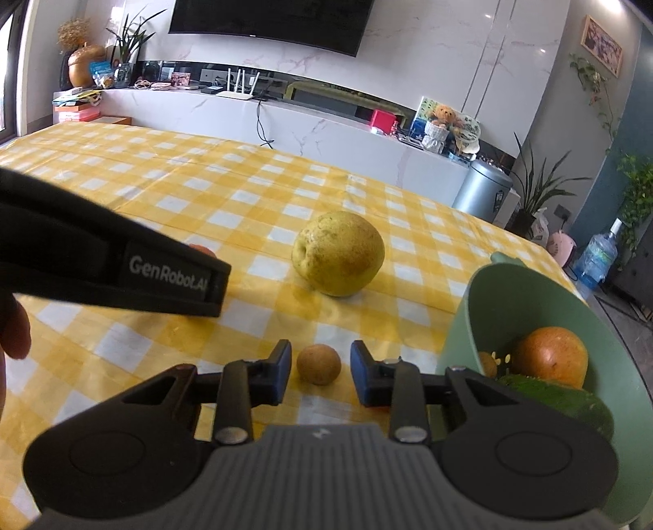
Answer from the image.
### Work out how far point column 220, row 122 is from the camera's viewpoint.
A. 5.9 m
B. 0.8 m
C. 1.5 m
D. 3.0 m
C

### Work out how far point column 176, row 127 is from the camera's viewpoint.
A. 2.7 m
B. 0.5 m
C. 1.5 m
D. 0.8 m
C

### Work out how far point column 287, row 81 is from the camera's viewpoint.
A. 1.6 m
B. 12.0 m
C. 3.1 m
D. 6.1 m
A

### Work out how far point column 227, row 46 is from the camera's viewpoint.
A. 1.4 m
B. 2.2 m
A

### Which is the far one, point column 226, row 378 or point column 267, row 270?
A. point column 267, row 270
B. point column 226, row 378
A

### From the camera's point of view, is point column 117, row 391 more than 0.3 m away?
A. Yes
B. No
B

